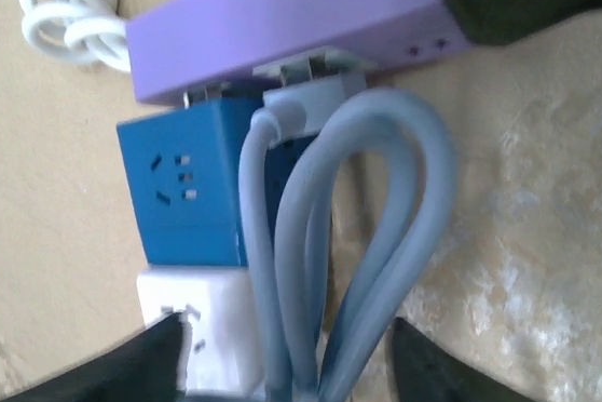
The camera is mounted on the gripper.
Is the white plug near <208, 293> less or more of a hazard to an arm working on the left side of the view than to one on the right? more
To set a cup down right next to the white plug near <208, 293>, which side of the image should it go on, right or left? left
